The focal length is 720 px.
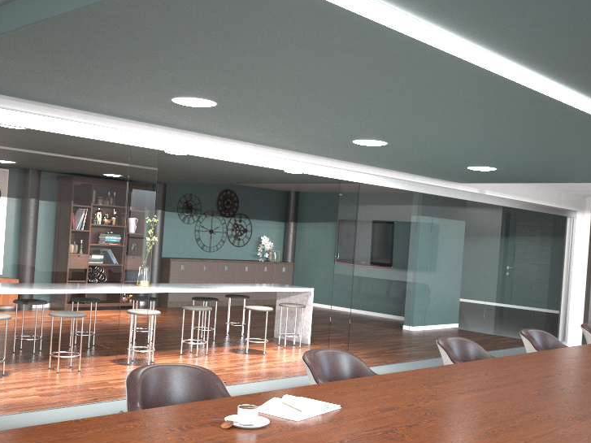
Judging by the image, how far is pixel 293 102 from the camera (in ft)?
12.7

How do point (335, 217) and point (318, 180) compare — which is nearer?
point (318, 180)

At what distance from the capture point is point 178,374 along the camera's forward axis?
116 inches

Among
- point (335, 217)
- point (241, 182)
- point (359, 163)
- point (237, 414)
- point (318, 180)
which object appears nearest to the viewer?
point (237, 414)

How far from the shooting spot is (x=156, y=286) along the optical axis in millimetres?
7571

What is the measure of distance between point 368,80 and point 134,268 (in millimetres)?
2571

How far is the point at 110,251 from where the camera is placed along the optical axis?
495cm

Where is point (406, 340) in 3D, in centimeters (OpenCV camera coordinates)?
(117, 125, 752)

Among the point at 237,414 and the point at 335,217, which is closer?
the point at 237,414

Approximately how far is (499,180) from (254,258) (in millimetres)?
7234

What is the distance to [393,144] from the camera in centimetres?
520

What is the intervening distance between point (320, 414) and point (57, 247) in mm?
2762

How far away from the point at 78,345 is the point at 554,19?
3.70m

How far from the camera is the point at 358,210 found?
6871 mm

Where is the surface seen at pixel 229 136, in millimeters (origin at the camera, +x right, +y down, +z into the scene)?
(-488, -632, 5371)

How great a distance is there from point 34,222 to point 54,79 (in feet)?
3.97

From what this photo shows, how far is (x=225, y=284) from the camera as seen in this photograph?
27.9 ft

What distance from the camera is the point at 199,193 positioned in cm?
1288

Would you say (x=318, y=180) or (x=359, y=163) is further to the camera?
(x=318, y=180)

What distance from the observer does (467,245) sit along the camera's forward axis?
8.31 metres

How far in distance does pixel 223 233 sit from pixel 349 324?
677 centimetres

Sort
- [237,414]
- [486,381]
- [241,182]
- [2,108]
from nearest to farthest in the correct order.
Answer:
1. [237,414]
2. [486,381]
3. [2,108]
4. [241,182]

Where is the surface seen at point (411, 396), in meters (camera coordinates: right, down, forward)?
(0.47, 0.71, 2.91)
